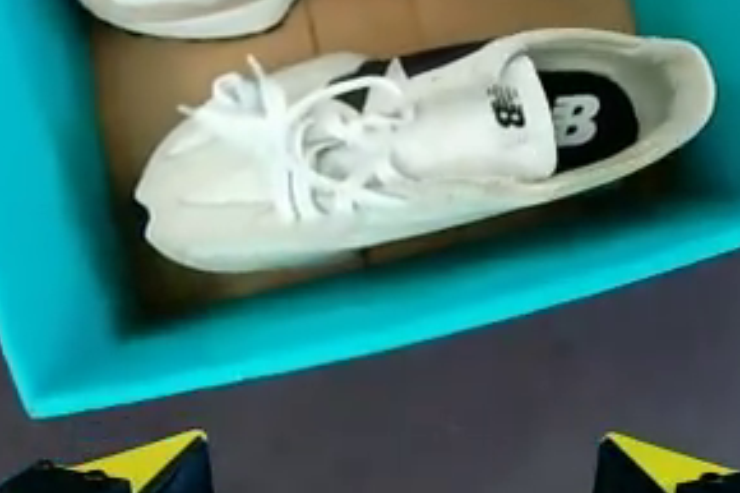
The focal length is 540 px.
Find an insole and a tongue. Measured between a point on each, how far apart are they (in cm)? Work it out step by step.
Insole: pixel (593, 116), depth ≈ 27.4 cm
Tongue: pixel (486, 131), depth ≈ 21.4 cm
Offset across the image ≈ 7.3 cm
Depth offset = 27.4 − 21.4 = 6.0 cm
Distance = √(offset across the image² + depth offset²) = √(7.3² + 6.0²) = 9.4 cm
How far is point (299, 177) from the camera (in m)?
0.23
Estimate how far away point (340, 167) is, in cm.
22.2
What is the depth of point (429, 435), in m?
0.34
